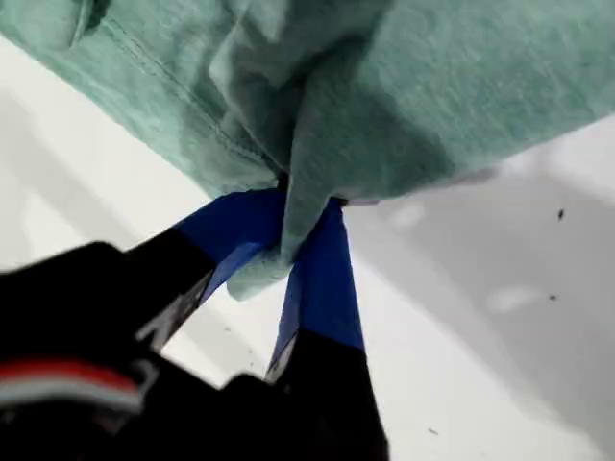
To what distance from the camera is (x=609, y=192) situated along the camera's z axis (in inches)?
4.22

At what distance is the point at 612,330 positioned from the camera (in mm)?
129
